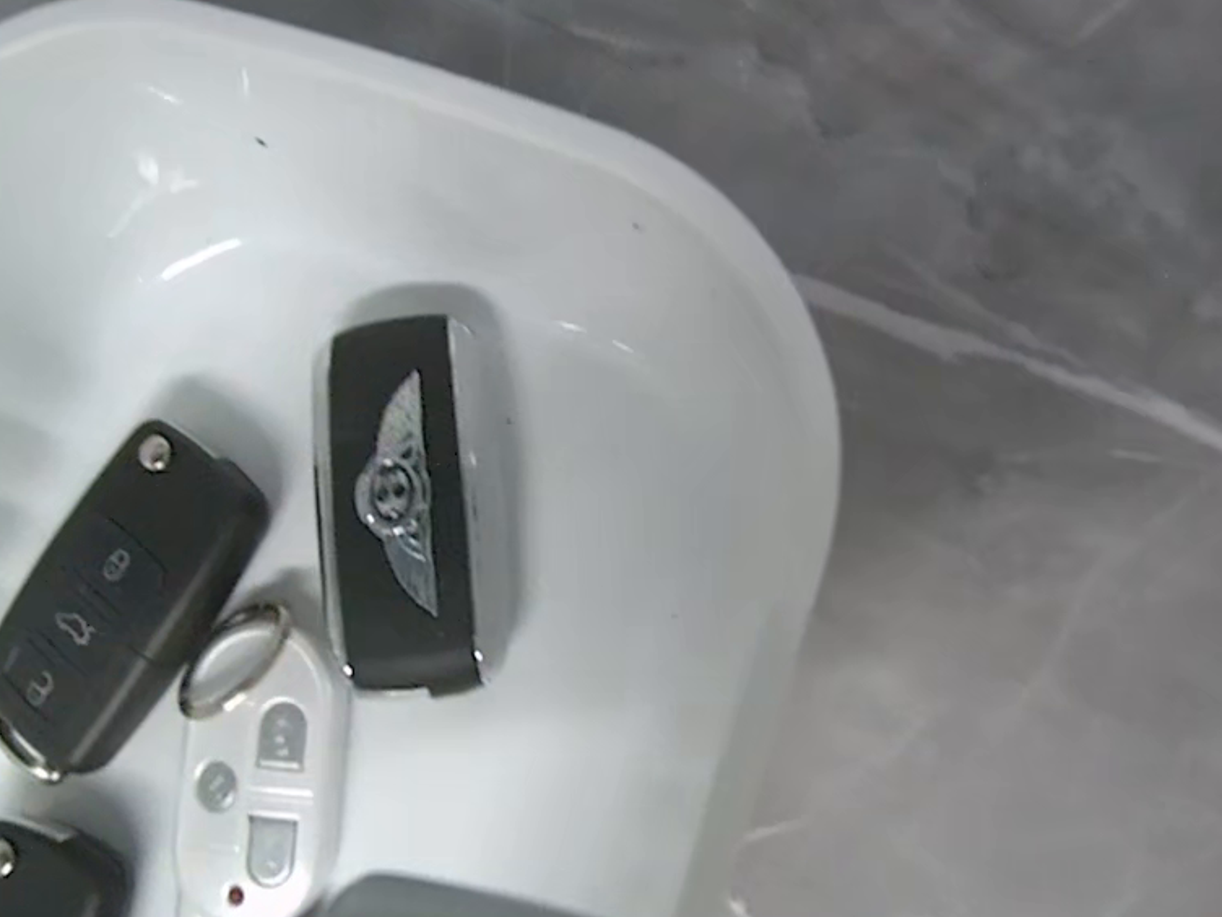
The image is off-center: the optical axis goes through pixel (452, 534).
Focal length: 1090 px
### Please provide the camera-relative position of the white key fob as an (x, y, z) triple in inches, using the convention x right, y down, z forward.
(-1.8, 1.6, 8.1)

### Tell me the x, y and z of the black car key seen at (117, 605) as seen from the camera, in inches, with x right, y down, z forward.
(-2.9, 0.6, 8.1)

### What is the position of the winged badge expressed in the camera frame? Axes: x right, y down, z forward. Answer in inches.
(-0.8, -0.1, 7.8)

